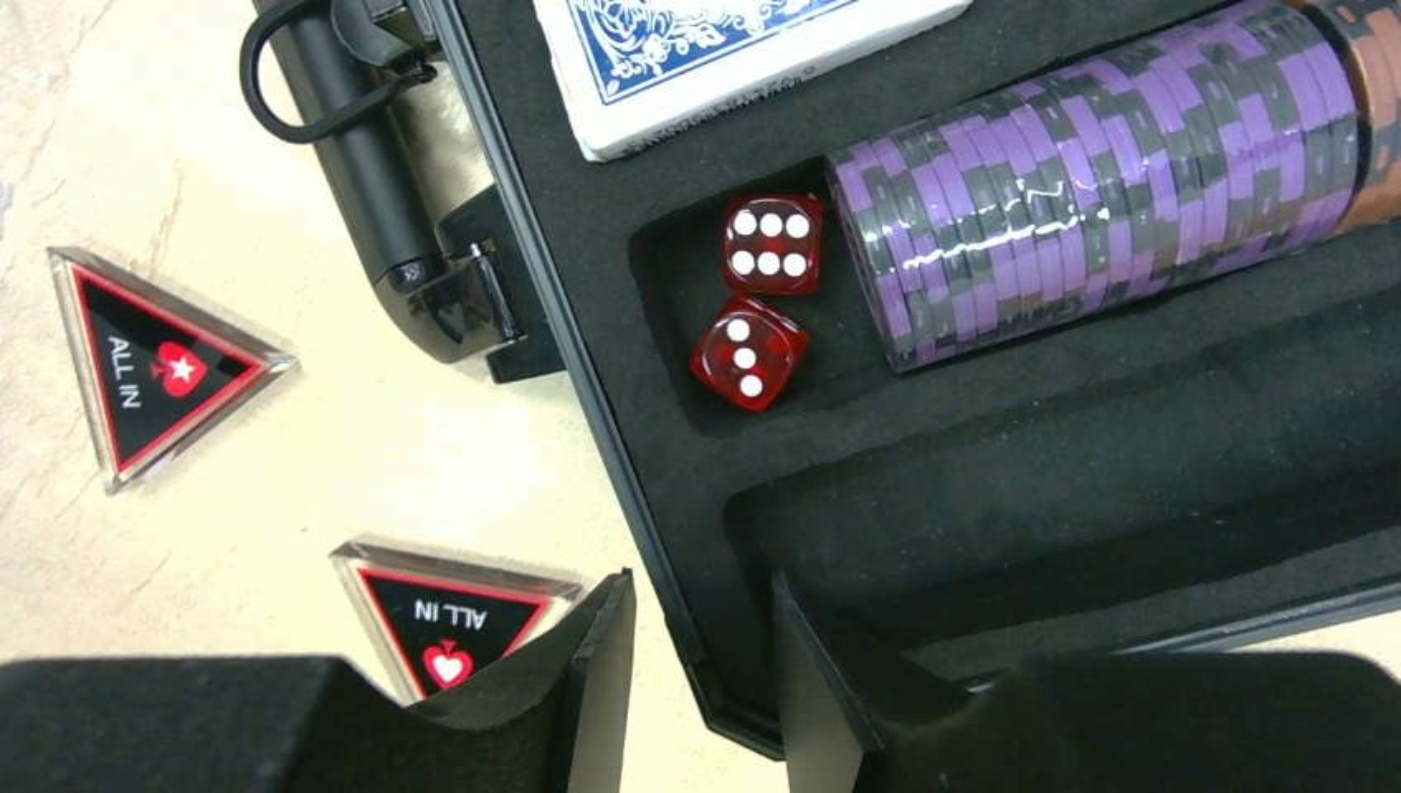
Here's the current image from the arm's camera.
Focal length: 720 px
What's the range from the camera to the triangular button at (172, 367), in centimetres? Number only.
20
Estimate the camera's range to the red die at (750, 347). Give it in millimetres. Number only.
129
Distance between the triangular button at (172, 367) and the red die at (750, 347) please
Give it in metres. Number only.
0.17
